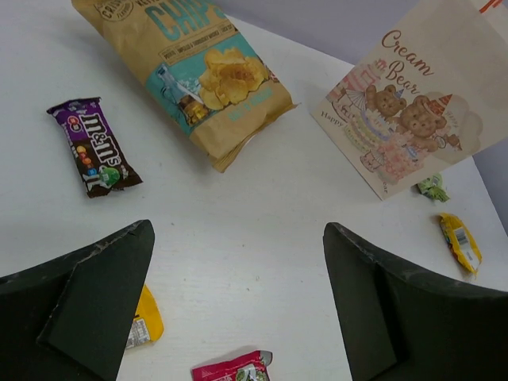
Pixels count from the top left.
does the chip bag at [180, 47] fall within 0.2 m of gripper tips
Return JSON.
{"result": false}
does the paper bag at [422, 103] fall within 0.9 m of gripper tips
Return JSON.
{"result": true}
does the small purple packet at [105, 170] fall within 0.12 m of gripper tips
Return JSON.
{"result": false}
